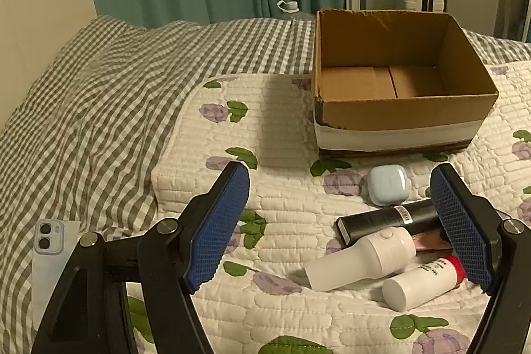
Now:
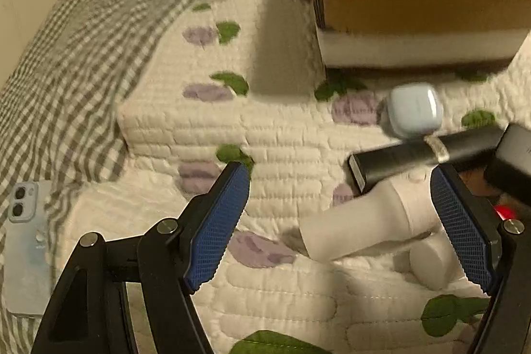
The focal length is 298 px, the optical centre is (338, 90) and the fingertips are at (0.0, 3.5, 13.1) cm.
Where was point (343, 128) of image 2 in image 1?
[332, 199]
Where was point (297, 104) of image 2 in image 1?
[297, 177]
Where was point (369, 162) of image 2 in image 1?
[352, 223]
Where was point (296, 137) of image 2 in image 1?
[298, 205]
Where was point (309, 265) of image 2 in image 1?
[312, 294]
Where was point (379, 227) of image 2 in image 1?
[360, 269]
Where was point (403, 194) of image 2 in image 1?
[377, 246]
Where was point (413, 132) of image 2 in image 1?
[386, 201]
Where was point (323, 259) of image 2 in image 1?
[321, 290]
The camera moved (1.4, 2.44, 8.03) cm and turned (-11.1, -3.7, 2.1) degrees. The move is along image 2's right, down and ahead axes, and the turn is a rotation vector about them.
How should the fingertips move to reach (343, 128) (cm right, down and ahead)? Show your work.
Same point in image 1: (332, 199)
Lens distortion: small
With the camera's turn undone = (332, 199) rotated by (11.1, 3.7, -2.1) degrees = (354, 137)
Shift in x = 354 - 343 = 11 px
Pixels from centre = 354 - 338 = 16 px
Depth = (focal length * move right - pixels from centre * move ahead) / shift = (298 * 1.4 - 16 * 8.03) / 11 = (417.2 - 128.48) / 11 = 288.72 / 11 = 26.2 cm
Right of the camera = (x - centre x) * depth / focal length = (343 - 338) * 26.2 / 298 = 0.4 cm
Down from the camera = (y - centre y) * depth / focal length = (128 - 90) * 26.2 / 298 = 3.3 cm
Offset = (right, down, depth) - fingertips = (0.4, 3.3, 26.2) - (0.0, 3.5, 13.1) = (0.4, -0.2, 13.1) cm
Between the fingers? no
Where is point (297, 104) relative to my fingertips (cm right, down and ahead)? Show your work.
Same point in image 1: (297, 177)
Lens distortion: too large to triangulate
Depth ≈ 27.6 cm
Right of the camera = (x - centre x) * depth / focal length = (297 - 338) * 27.6 / 298 = -3.8 cm
Down from the camera = (y - centre y) * depth / focal length = (104 - 90) * 27.6 / 298 = 1.3 cm
Offset = (right, down, depth) - fingertips = (-3.8, 1.3, 27.6) - (0.0, 3.5, 13.1) = (-3.8, -2.2, 14.5) cm
Between the fingers? no
